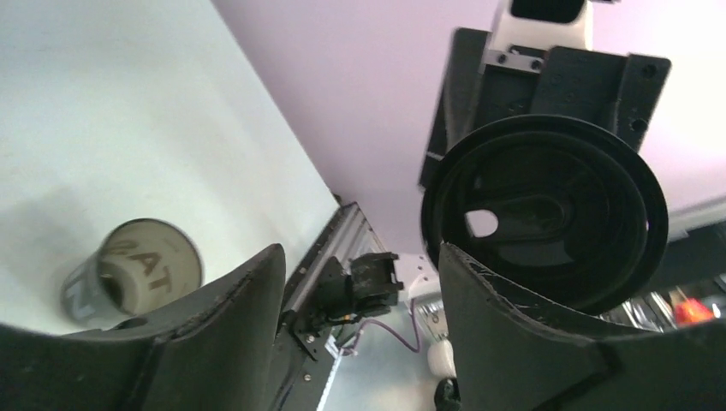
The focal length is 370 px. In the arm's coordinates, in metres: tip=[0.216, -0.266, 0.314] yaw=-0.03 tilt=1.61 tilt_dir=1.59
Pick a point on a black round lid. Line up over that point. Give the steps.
Black round lid: pixel (545, 201)
Where the gripper would land: (26, 390)
Error right in the image ≈ 0.032 m
Error up in the image ≈ 0.015 m
Image right, in the arm's axes = (cos(yaw), sin(yaw)) = (cos(-0.03), sin(-0.03)) = (1.000, -0.030)
Image up, in the arm's axes = (-sin(yaw), cos(yaw)) = (0.030, 1.000)
Move = error right × image right + error up × image up = 0.032 × (1.000, -0.030) + 0.015 × (0.030, 1.000) = (0.032, 0.014) m
Target = tip + move = (0.216, -0.266) + (0.032, 0.014) = (0.248, -0.252) m
Distance to move = √(0.032² + 0.014²) = 0.035 m
Lined up before the move (within 0.02 m)? 0.035 ≥ 0.02, so no
